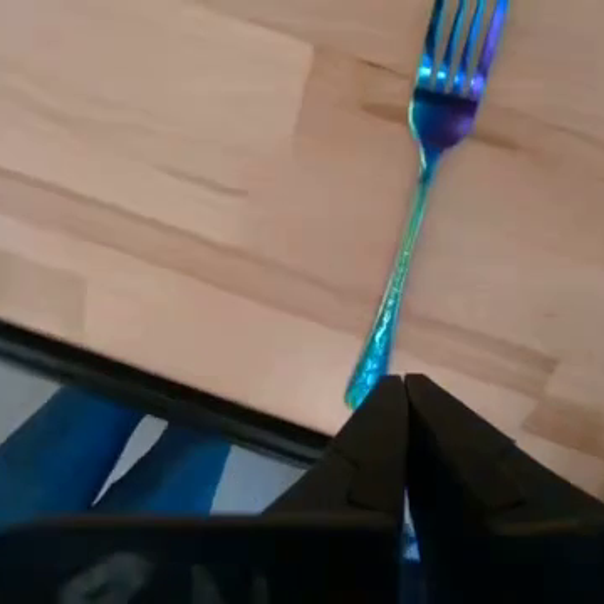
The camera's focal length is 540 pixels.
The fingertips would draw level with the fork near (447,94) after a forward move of 5 inches.
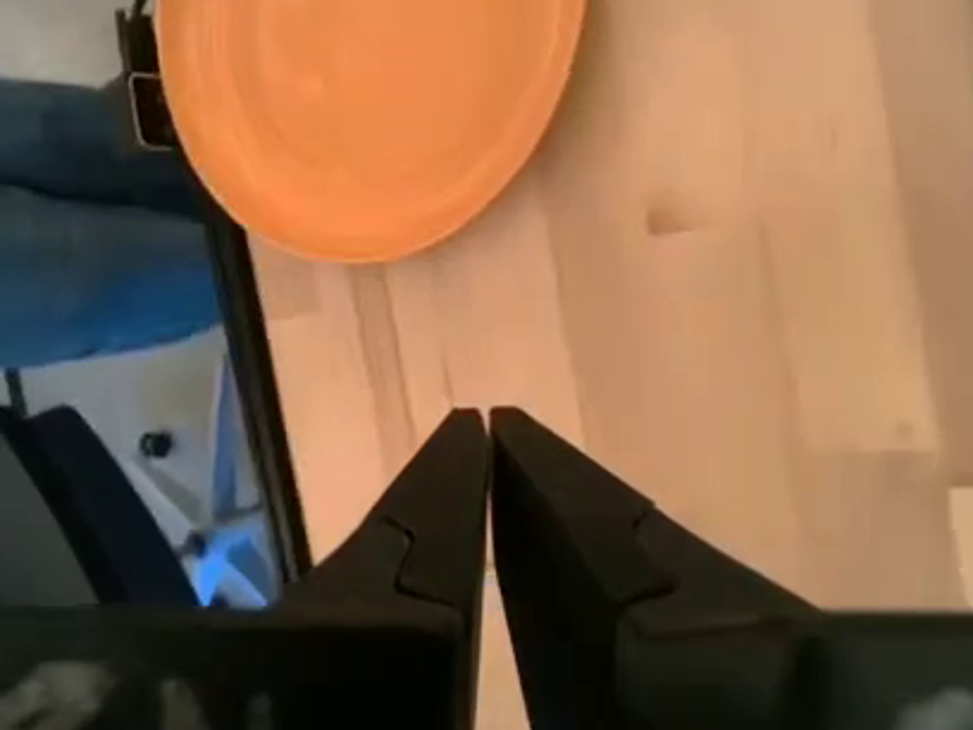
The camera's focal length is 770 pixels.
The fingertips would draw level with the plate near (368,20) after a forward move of 13 inches.
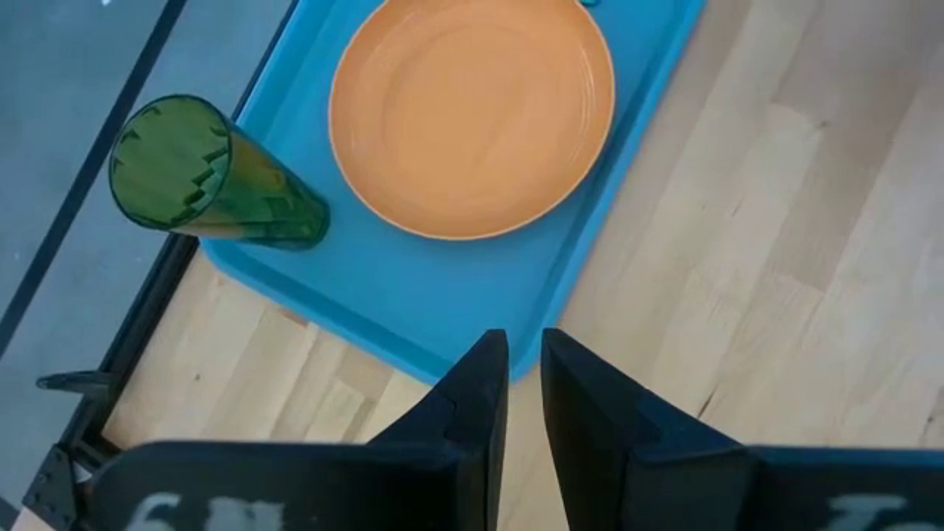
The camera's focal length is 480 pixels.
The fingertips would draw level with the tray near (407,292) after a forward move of 12 inches.
